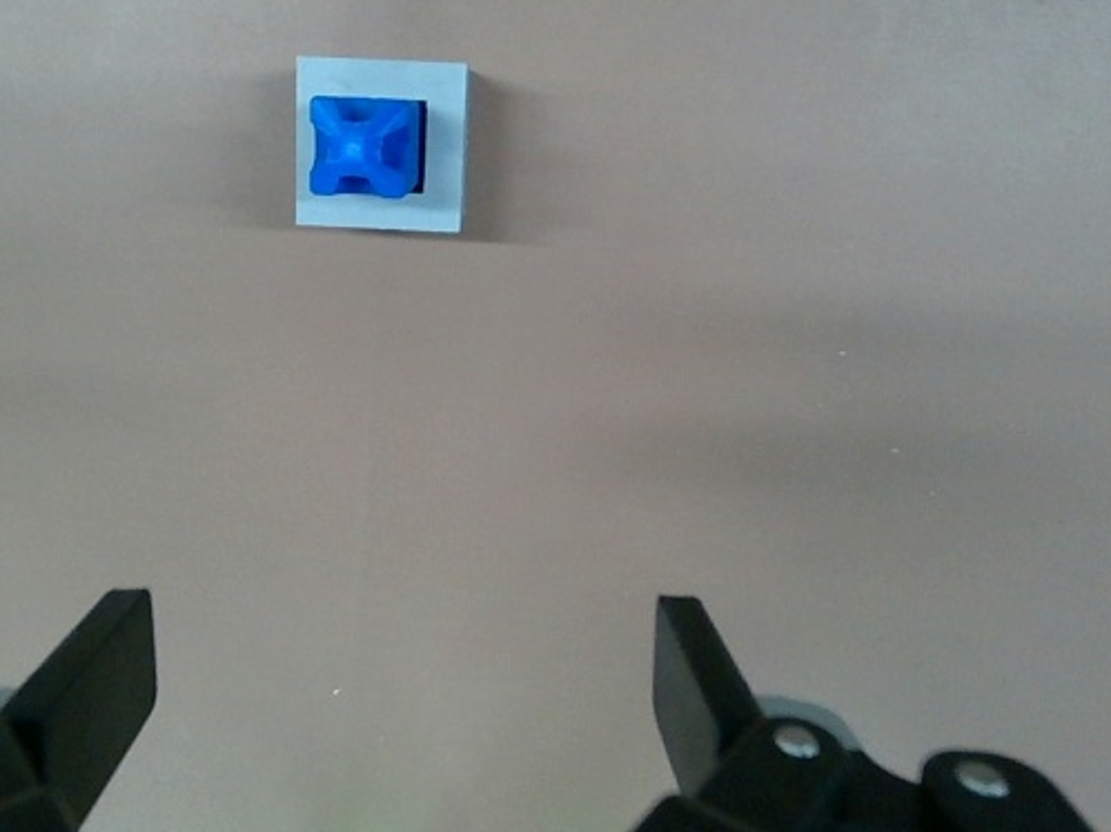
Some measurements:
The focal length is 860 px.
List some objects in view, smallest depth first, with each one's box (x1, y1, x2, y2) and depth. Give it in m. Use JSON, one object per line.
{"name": "blue plastic block", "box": [309, 96, 425, 198], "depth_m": 0.440}
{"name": "blue plastic block", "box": [296, 56, 470, 234], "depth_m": 0.452}

